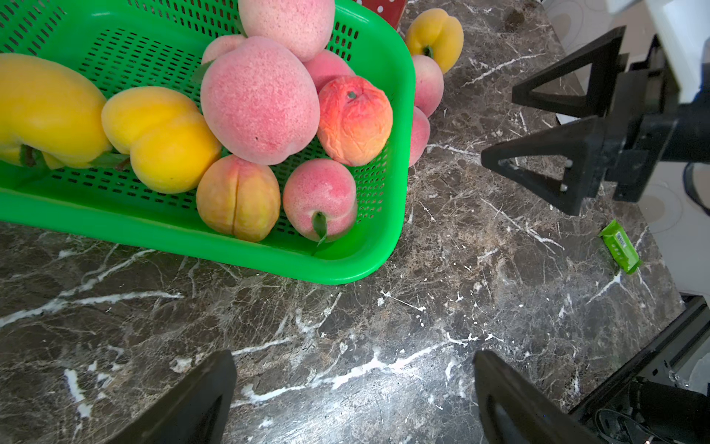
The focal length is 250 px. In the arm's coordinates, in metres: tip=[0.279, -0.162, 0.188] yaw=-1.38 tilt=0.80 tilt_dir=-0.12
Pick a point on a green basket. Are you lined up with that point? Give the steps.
Green basket: pixel (131, 43)
Going straight down, the gripper lands at: (298, 322)
Offset right in the picture: about -0.196 m
Offset up in the picture: about 0.271 m
Picture right, in the arm's axes = (cos(yaw), sin(yaw)) = (cos(-1.38), sin(-1.38)) = (0.190, -0.982)
Picture up, in the arm's axes = (-sin(yaw), cos(yaw)) = (0.982, 0.190)
Move = offset right * picture right + offset up * picture up = -0.196 * (0.190, -0.982) + 0.271 * (0.982, 0.190) = (0.229, 0.244) m
Goal = tip + move = (0.279, -0.162) + (0.229, 0.244) = (0.508, 0.082) m
Distance to move = sqrt(0.229^2 + 0.244^2) = 0.335 m
Lined up (within 0.02 m)? 0.335 >= 0.02, so no
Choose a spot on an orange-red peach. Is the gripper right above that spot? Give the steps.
Orange-red peach: pixel (356, 110)
Going straight down, the gripper lands at: (298, 322)
Offset right in the picture: about 0.025 m
Offset up in the picture: about 0.164 m
Picture right, in the arm's axes = (cos(yaw), sin(yaw)) = (cos(-1.38), sin(-1.38)) = (0.190, -0.982)
Picture up, in the arm's axes = (-sin(yaw), cos(yaw)) = (0.982, 0.190)
Move = offset right * picture right + offset up * picture up = 0.025 * (0.190, -0.982) + 0.164 * (0.982, 0.190) = (0.166, 0.007) m
Goal = tip + move = (0.279, -0.162) + (0.166, 0.007) = (0.445, -0.155) m
Distance to move = sqrt(0.166^2 + 0.007^2) = 0.166 m
Lined up (within 0.02 m)? 0.166 >= 0.02, so no
